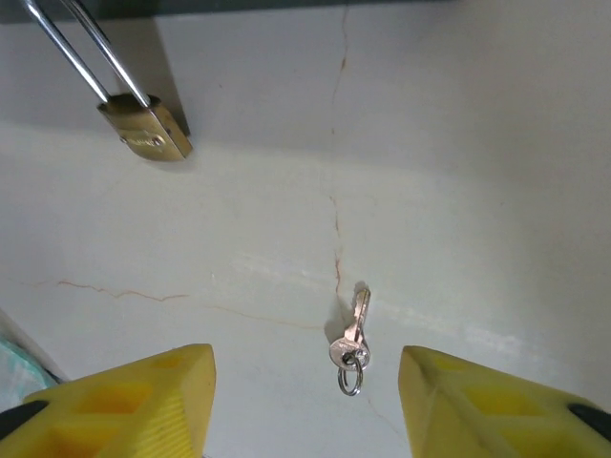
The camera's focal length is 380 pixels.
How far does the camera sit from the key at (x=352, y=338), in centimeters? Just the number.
15
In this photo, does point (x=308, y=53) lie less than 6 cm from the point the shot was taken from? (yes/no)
No.
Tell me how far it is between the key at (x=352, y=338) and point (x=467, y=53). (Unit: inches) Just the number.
4
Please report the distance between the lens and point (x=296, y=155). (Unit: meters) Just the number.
0.14
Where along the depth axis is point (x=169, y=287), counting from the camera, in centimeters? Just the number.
18
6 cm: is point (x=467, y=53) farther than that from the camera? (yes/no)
Yes.
